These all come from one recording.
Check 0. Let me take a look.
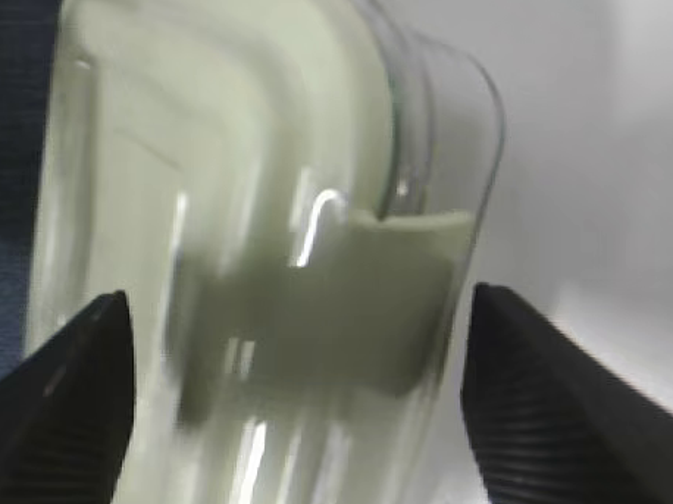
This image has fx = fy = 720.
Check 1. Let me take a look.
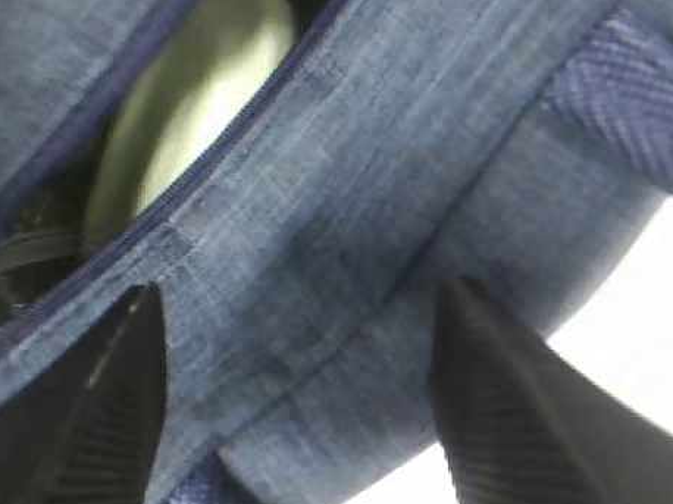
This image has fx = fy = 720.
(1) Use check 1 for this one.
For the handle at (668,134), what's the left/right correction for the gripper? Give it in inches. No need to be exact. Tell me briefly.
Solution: Just about 2 in right.
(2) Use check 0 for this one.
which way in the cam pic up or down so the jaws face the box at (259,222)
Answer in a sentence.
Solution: Go up to aim at the box at (259,222).
